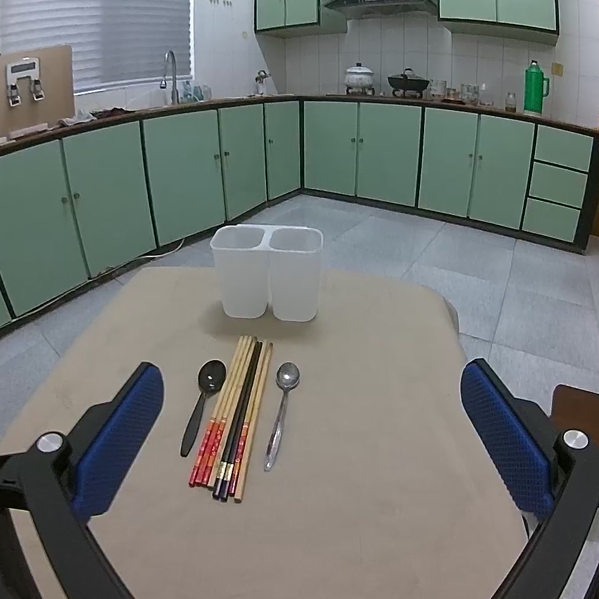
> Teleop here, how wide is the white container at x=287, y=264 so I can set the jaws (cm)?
6.6 cm
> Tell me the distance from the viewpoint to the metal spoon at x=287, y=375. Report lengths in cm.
41.0 cm
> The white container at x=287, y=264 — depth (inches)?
18.4 in
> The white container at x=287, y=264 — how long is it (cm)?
13.2 cm
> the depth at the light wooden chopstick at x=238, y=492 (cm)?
27.2 cm
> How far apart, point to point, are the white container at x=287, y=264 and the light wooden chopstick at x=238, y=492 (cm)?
28.0 cm
